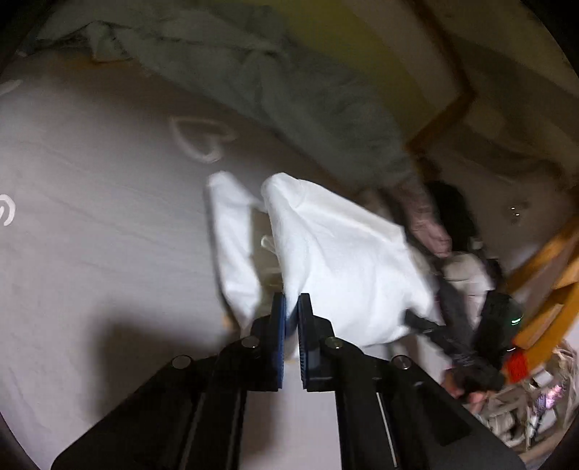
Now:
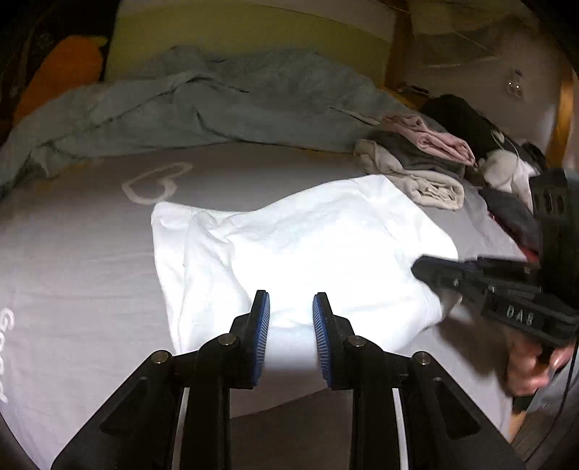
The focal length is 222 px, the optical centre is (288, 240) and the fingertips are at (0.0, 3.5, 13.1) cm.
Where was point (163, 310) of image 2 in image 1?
[212, 278]
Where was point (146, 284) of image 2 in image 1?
[193, 245]
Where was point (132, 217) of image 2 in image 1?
[177, 162]
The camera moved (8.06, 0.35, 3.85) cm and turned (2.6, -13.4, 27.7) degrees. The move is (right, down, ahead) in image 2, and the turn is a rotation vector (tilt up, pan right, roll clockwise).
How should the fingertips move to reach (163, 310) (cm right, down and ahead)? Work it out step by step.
Match in image 1: (212, 278)
Lens distortion: too large to triangulate
Depth ~ 12.5 cm
Right of the camera ~ -8.2 cm
Down from the camera ~ 4.6 cm
From the fingertips = (right, down, depth) - fingertips = (-8.2, 4.6, 12.5) - (0.0, 3.5, 13.1) = (-8.2, 1.1, -0.6) cm
Between the fingers? no
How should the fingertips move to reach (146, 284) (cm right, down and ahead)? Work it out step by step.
Match in image 1: (193, 245)
Lens distortion: too large to triangulate
Depth ~ 13.8 cm
Right of the camera ~ -10.5 cm
Down from the camera ~ 3.3 cm
From the fingertips = (right, down, depth) - fingertips = (-10.5, 3.3, 13.8) - (0.0, 3.5, 13.1) = (-10.5, -0.2, 0.7) cm
Between the fingers? no
